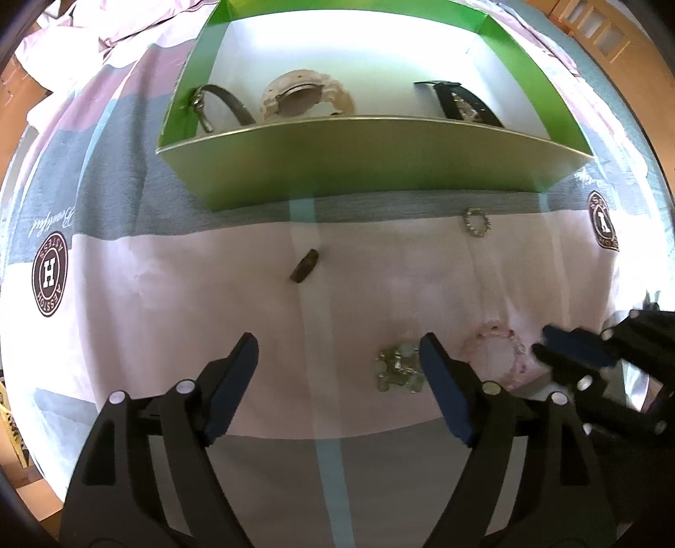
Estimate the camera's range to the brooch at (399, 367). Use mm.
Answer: It's about 144 millimetres away.
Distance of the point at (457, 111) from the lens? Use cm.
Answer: It's 16.7 centimetres away.
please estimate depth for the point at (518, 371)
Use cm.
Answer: 14.6 centimetres or so.
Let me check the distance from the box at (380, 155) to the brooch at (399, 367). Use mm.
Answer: They're about 119 millimetres apart.
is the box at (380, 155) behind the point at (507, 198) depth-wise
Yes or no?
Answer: no
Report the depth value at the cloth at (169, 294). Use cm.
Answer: Roughly 14.1 centimetres from the viewpoint.
